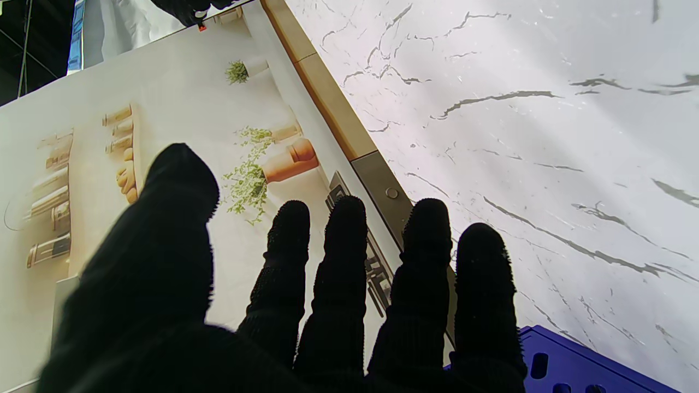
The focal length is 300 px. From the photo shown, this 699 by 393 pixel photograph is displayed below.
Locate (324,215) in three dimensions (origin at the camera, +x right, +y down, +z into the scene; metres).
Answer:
(-0.028, 0.019, 0.636)

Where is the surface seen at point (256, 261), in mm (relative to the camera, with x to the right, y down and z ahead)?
(-166, 113, 613)

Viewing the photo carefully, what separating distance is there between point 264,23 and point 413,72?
907mm

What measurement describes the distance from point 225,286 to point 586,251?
22.96 inches

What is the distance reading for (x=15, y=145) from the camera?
908 mm

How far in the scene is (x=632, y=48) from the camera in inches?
4.20

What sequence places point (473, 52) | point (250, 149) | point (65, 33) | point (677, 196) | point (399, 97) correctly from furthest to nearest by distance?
1. point (65, 33)
2. point (250, 149)
3. point (399, 97)
4. point (473, 52)
5. point (677, 196)

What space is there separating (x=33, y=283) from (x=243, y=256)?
0.514 meters

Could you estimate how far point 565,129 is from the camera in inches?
5.79

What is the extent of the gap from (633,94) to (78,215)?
1.000 m

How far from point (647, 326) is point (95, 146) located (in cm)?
113.1

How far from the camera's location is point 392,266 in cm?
56.1

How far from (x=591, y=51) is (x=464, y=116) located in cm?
10.3

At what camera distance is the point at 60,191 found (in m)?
0.794

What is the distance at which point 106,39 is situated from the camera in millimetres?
2034

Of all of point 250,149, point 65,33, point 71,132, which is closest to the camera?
point 250,149

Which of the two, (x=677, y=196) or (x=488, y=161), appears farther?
(x=488, y=161)

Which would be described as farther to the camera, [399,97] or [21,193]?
[21,193]

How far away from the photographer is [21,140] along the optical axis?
914 mm

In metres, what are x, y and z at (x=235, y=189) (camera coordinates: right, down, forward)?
(-0.243, -0.041, 0.706)

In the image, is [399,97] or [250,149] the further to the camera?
[250,149]

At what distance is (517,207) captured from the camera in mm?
210

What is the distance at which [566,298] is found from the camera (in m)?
0.203
